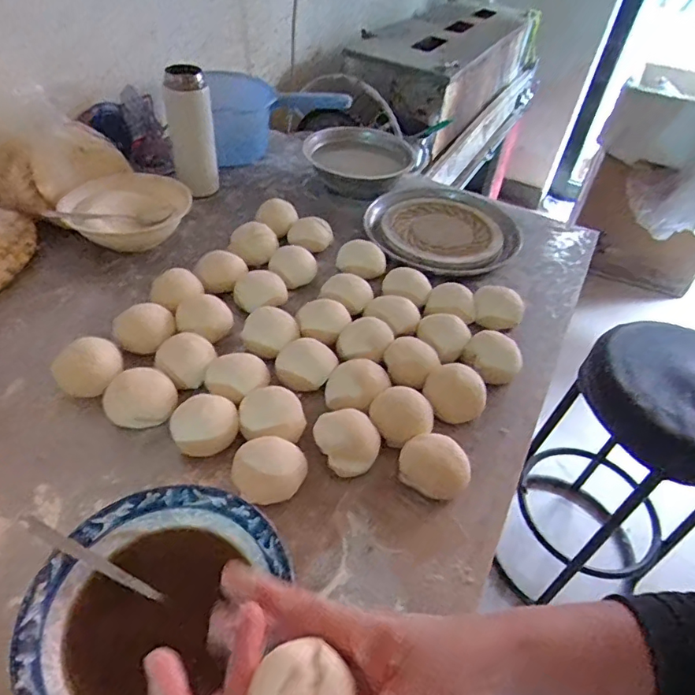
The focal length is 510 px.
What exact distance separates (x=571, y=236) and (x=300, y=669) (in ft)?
2.540

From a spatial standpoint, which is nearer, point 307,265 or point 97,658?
point 97,658

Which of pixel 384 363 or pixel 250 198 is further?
pixel 250 198

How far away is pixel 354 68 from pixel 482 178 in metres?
0.675

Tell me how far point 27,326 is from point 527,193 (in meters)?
2.584

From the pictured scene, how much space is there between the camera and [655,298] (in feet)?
7.828

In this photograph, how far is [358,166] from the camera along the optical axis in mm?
905

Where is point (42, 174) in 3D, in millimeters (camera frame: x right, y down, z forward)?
(-421, -239, 699)

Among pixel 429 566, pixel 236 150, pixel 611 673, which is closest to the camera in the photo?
pixel 611 673

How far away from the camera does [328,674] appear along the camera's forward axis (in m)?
0.237

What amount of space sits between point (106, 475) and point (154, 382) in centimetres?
9.5

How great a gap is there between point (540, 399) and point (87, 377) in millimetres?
482

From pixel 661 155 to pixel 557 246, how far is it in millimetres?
1422

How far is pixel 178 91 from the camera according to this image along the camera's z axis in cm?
69.8

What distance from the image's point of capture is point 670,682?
1.031 feet

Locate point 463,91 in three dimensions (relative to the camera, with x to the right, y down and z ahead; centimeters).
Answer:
(28.2, -62.2, 122.6)

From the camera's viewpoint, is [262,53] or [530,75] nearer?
[262,53]

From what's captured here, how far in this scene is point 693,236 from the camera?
1869 millimetres

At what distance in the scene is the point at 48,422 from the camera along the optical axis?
0.496m

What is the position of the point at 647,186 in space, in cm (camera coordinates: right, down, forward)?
(117.3, -63.0, 197.8)

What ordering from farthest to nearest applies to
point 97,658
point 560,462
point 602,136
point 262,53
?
point 602,136
point 560,462
point 262,53
point 97,658

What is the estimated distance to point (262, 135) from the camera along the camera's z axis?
0.895m

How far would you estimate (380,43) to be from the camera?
1223mm
